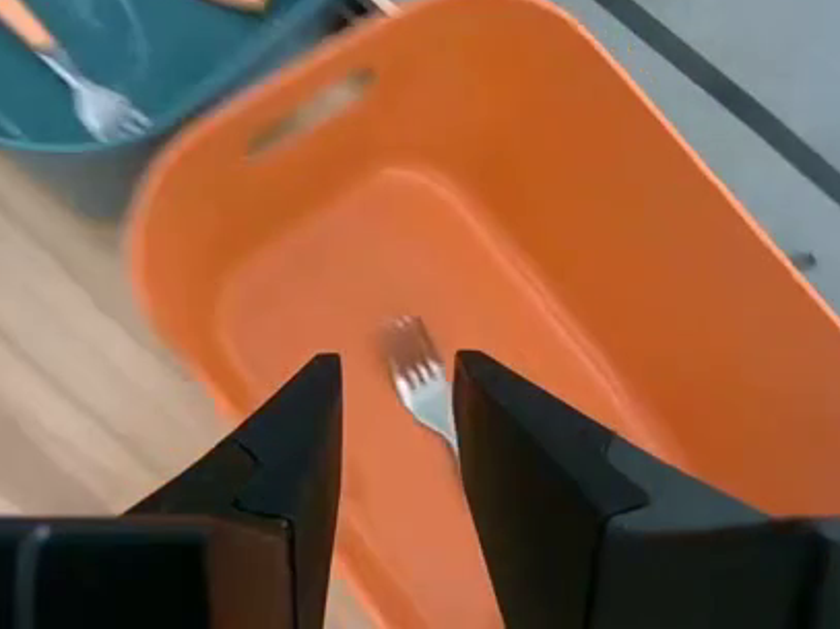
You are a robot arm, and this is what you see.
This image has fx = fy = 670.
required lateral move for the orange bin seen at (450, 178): Right.
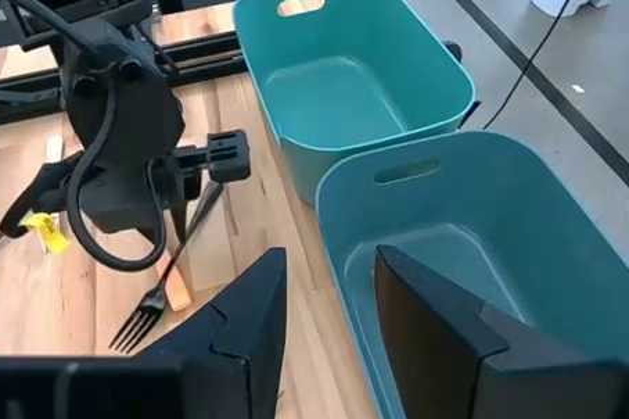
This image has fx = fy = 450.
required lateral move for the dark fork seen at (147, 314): Left.
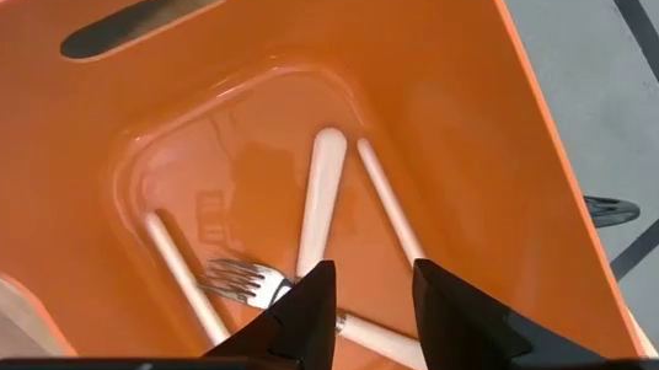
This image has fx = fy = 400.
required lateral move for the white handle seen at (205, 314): Left.
